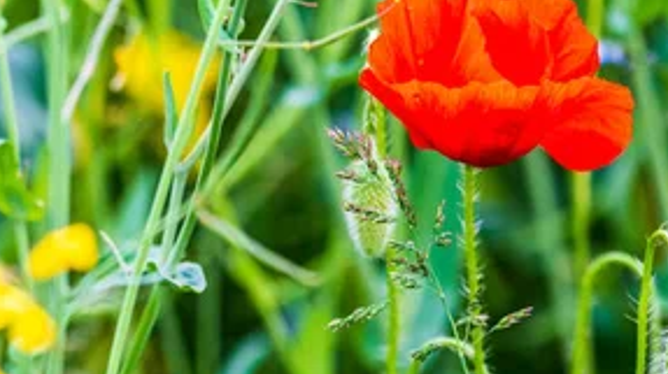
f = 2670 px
What depth would a depth sensor at the camera report for the point at (448, 131)?
A: 2368 millimetres
B: 502 millimetres
C: 1091 millimetres

B

How far does the camera sit from the red poppy flower seen at (496, 73)?
A: 517 millimetres
B: 842 millimetres
C: 2236 millimetres
D: 1372 millimetres

A

How far from the camera would you say the point at (527, 110) is?
A: 947 millimetres
B: 502 millimetres
C: 1786 millimetres

B

